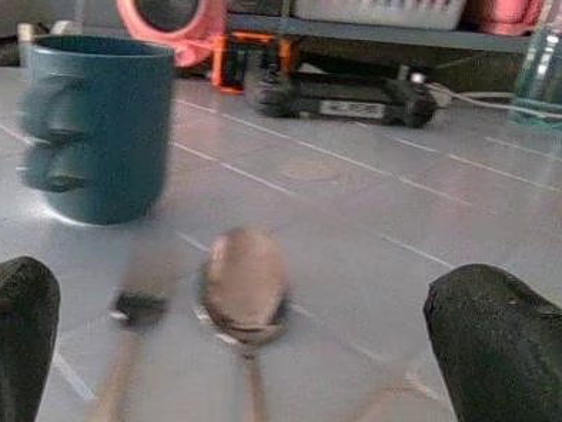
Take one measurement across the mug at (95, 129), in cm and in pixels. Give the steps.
Real size ≈ 7.3 cm
Endpoints: (20, 122), (169, 136)
Size in pixels = √((169 − 20)² + (136 − 122)²) = 150 px
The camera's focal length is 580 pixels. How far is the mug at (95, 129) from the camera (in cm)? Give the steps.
Depth = focal length × real size ÷ size in pixels = 580 × 7.3 ÷ 150 = 28.2 cm
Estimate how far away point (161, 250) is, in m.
0.289
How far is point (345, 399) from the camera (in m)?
0.197
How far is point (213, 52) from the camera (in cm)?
71.5
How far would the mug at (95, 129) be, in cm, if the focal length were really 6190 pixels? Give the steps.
Depth = focal length × real size ÷ size in pixels = 6190 × 7.3 ÷ 150 = 301.2 cm
